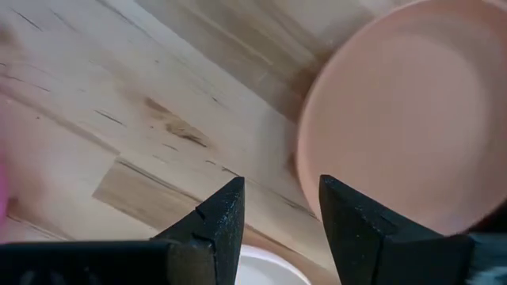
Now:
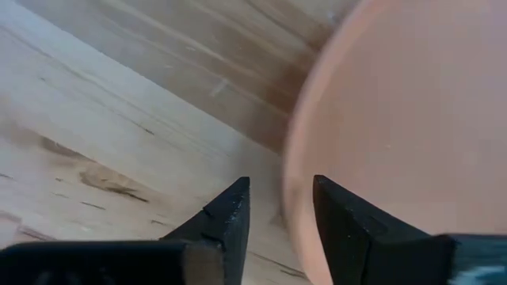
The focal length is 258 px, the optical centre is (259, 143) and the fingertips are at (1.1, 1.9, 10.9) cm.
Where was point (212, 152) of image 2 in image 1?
[252, 116]
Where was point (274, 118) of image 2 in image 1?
[292, 99]
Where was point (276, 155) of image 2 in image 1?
[292, 123]
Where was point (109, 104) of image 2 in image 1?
[193, 80]
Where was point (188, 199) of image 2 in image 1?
[232, 148]
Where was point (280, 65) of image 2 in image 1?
[298, 66]
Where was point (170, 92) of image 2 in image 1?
[232, 76]
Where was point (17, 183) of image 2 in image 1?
[124, 127]
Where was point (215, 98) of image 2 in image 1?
[258, 83]
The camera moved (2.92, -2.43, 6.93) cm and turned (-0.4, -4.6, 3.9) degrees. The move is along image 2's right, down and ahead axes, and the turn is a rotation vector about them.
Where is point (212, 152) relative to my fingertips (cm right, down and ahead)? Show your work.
Match in image 1: (252, 116)
Lens distortion: small
Without the rotation = (252, 116) rotated by (0.4, 4.6, -3.9) degrees = (271, 114)
Shift in x = 271 - 212 = 59 px
Pixels from centre = 271 - 259 = 12 px
Depth = (focal length * move right - pixels from centre * move ahead) / shift = (258 * 2.92 - 12 * 6.93) / 59 = (753.36 - 83.16) / 59 = 670.2 / 59 = 11.4 cm
Right of the camera = (x - centre x) * depth / focal length = (212 - 259) * 11.4 / 258 = -2.1 cm
Down from the camera = (y - centre y) * depth / focal length = (152 - 143) * 11.4 / 258 = 0.4 cm
From the fingertips = (right, down, depth) - fingertips = (-2.1, 0.4, 11.4) - (1.1, 1.9, 10.9) = (-3.2, -1.5, 0.5) cm
Between the fingers? maybe
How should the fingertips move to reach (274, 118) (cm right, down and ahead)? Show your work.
Match in image 1: (292, 99)
Lens distortion: small
Without the rotation = (292, 99) rotated by (0.4, 4.6, -3.9) degrees = (310, 94)
Shift in x = 310 - 274 = 36 px
Pixels from centre = 310 - 259 = 51 px
Depth = (focal length * move right - pixels from centre * move ahead) / shift = (258 * 2.92 - 51 * 6.93) / 36 = (753.36 - 353.43) / 36 = 399.93 / 36 = 11.1 cm
Right of the camera = (x - centre x) * depth / focal length = (274 - 259) * 11.1 / 258 = 0.6 cm
Down from the camera = (y - centre y) * depth / focal length = (118 - 143) * 11.1 / 258 = -1.1 cm
From the fingertips = (right, down, depth) - fingertips = (0.6, -1.1, 11.1) - (1.1, 1.9, 10.9) = (-0.5, -3.0, 0.2) cm
Between the fingers? no
